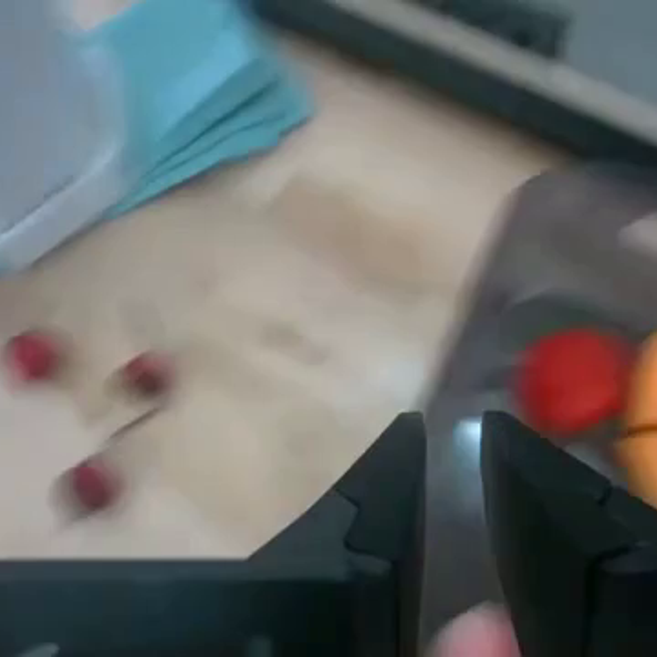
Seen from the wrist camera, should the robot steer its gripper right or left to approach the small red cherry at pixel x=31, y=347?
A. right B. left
B
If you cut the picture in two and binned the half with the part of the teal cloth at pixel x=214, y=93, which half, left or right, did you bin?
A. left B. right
A
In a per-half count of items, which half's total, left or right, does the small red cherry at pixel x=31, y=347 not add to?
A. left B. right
B
